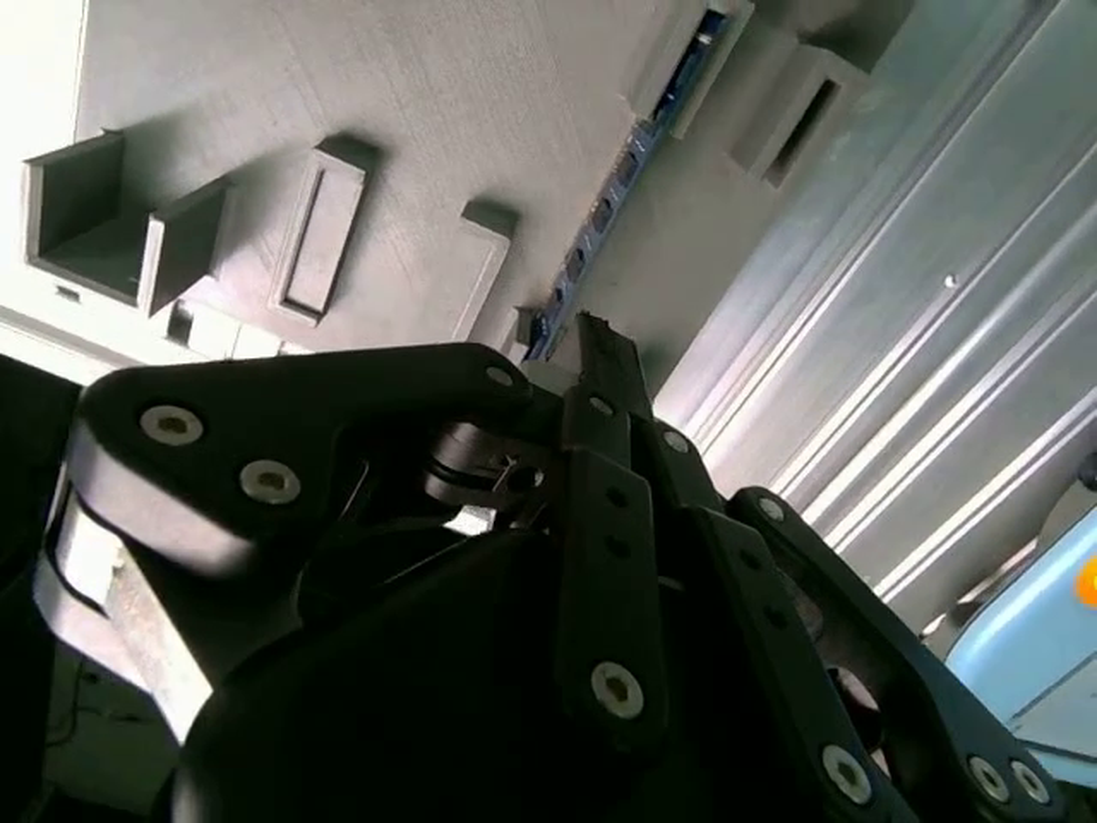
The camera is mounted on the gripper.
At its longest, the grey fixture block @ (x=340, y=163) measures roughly 6.0 centimeters.
